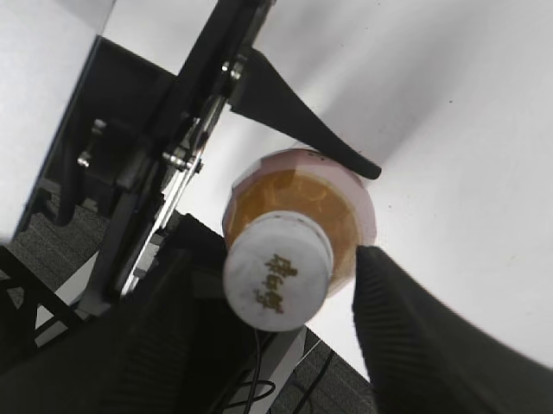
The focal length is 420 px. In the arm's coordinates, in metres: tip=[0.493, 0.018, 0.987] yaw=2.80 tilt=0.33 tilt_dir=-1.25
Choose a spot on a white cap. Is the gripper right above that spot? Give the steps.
White cap: at (279, 262)
Spot straight below the gripper: (274, 279)
Error right in the image ≈ 0.003 m
Error up in the image ≈ 0.007 m
Image right, in the arm's axes = (cos(yaw), sin(yaw)) = (cos(2.80), sin(2.80)) = (-0.942, 0.335)
Image up, in the arm's axes = (-sin(yaw), cos(yaw)) = (-0.335, -0.942)
Move = error right × image right + error up × image up = 0.003 × (-0.942, 0.335) + 0.007 × (-0.335, -0.942) = (-0.005, -0.006) m
New position = tip + move = (0.493, 0.018) + (-0.005, -0.006) = (0.488, 0.012) m
Length of the move = √((-0.005)² + (-0.006)²) = 0.008 m
Lined up (within 0.02 m)? 0.008 < 0.02, so yes
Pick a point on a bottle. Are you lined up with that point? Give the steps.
Bottle: at (298, 217)
Spot straight below the gripper: (274, 279)
Error right in the image ≈ 0.006 m
Error up in the image ≈ 0.017 m
Image right, in the arm's axes = (cos(yaw), sin(yaw)) = (cos(2.80), sin(2.80)) = (-0.942, 0.335)
Image up, in the arm's axes = (-sin(yaw), cos(yaw)) = (-0.335, -0.942)
Move = error right × image right + error up × image up = 0.006 × (-0.942, 0.335) + 0.017 × (-0.335, -0.942) = (-0.011, -0.014) m
New position = tip + move = (0.493, 0.018) + (-0.011, -0.014) = (0.482, 0.004) m
Length of the move = √((-0.011)² + (-0.014)²) = 0.018 m
Lined up (within 0.02 m)? 0.018 < 0.02, so yes
